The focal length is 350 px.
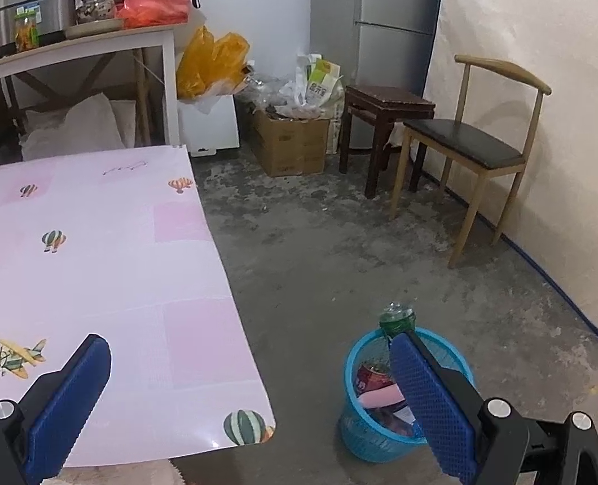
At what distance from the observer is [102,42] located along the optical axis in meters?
0.66

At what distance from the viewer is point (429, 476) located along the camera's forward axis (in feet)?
1.93

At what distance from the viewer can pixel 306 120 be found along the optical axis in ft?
5.01

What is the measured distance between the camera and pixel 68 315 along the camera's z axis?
27.9 cm

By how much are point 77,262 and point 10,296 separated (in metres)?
0.09

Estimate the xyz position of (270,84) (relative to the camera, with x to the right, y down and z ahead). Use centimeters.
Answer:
(-13.1, -84.4, 171.6)

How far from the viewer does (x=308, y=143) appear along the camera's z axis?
1.59 metres

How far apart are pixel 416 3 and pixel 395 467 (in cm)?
202.5

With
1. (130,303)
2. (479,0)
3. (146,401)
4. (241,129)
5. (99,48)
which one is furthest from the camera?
(241,129)

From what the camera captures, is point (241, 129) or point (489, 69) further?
point (241, 129)

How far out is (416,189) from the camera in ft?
5.35

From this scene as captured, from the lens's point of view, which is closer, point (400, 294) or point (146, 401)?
point (146, 401)

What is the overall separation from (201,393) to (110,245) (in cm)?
23.4

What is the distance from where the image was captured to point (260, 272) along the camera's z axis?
1.09 metres

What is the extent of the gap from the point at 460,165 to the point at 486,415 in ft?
5.54

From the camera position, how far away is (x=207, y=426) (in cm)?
21.8

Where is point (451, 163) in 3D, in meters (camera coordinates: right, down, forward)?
(0.692, -0.347, 1.431)

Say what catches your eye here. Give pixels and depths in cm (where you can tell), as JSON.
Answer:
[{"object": "red can", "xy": [369, 375], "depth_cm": 62.2}, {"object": "pink table", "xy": [53, 275], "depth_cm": 32.0}, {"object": "wooden chair", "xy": [472, 151], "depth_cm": 98.8}, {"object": "cluttered shelf table", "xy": [25, 61], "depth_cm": 58.8}, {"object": "green bottle", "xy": [396, 317], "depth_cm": 60.3}, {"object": "blue mesh basket", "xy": [356, 425]}]
